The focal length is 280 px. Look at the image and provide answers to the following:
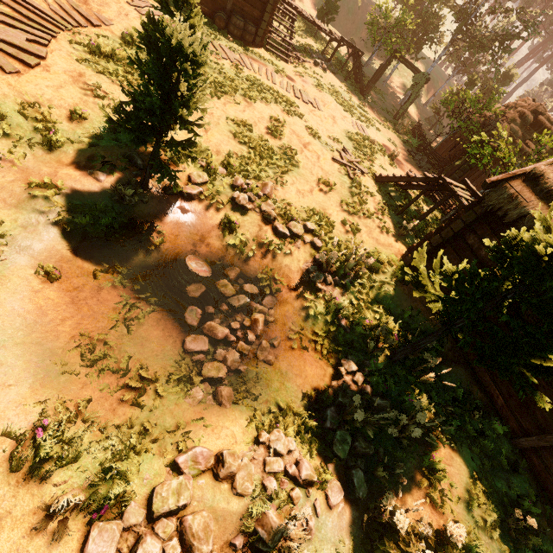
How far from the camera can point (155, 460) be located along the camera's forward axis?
4.43m

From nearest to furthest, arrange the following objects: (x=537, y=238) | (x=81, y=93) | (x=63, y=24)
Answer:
1. (x=537, y=238)
2. (x=81, y=93)
3. (x=63, y=24)

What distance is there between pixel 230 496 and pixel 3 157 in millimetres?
8129

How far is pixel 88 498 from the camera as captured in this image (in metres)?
3.70

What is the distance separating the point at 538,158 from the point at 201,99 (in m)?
14.3

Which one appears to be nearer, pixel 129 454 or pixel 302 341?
pixel 129 454

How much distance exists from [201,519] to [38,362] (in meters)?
3.55

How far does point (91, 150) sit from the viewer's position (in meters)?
6.89

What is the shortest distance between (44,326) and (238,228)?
500cm

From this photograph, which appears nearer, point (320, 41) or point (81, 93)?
point (81, 93)

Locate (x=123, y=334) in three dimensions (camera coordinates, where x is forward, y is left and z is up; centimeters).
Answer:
(556, 308, -117)

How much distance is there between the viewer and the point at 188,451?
14.8ft

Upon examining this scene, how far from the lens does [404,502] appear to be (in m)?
5.82

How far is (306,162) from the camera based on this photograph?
11.3 metres

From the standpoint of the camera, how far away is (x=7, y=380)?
404 centimetres

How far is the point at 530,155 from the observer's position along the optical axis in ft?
41.4

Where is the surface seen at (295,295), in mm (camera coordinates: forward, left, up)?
(8188, -576, -576)

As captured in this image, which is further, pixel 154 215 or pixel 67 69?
pixel 67 69

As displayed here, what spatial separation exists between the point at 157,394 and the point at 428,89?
55.1 m

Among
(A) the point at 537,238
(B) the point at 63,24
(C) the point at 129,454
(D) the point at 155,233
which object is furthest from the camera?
(B) the point at 63,24

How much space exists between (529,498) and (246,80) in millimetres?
16750

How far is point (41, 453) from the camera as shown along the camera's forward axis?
11.6 feet

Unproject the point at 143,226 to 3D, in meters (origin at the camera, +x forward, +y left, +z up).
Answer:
(6.93, 3.35, 1.25)
